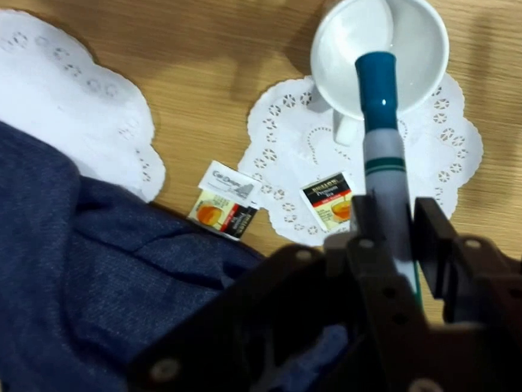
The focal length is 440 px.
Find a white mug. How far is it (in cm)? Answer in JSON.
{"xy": [379, 18], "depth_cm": 36.0}
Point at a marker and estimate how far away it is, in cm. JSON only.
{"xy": [377, 78], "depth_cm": 19.6}
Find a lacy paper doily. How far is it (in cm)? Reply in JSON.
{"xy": [4, 59], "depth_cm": 37.7}
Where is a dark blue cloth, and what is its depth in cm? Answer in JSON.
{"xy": [71, 271], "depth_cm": 44.1}
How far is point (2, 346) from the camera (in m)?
0.513
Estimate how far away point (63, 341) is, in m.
0.424
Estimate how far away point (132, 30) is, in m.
0.370
